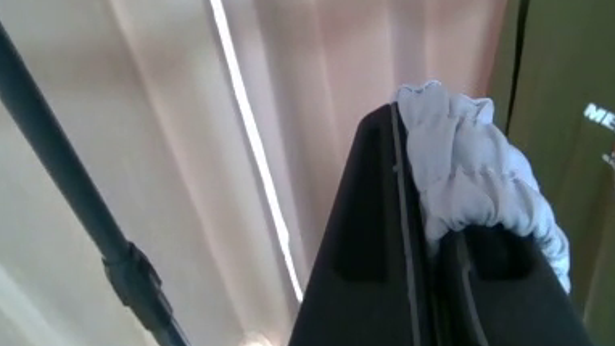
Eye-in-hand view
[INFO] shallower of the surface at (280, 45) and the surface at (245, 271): the surface at (280, 45)
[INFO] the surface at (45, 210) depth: 30.4 inches
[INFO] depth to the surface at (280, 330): 39.9 inches
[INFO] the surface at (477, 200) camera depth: 3.7 inches
